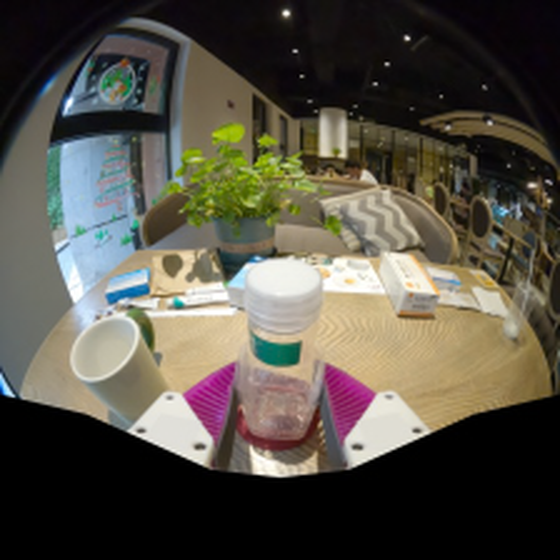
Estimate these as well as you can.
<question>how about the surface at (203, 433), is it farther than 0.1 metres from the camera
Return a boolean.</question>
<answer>False</answer>
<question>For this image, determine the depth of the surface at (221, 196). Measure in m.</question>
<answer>0.366</answer>
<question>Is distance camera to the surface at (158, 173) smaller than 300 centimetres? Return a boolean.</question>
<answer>True</answer>
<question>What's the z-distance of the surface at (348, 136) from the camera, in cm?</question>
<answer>470.6</answer>
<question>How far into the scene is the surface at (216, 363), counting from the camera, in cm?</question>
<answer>25.1</answer>
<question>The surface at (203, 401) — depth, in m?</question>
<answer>0.095</answer>
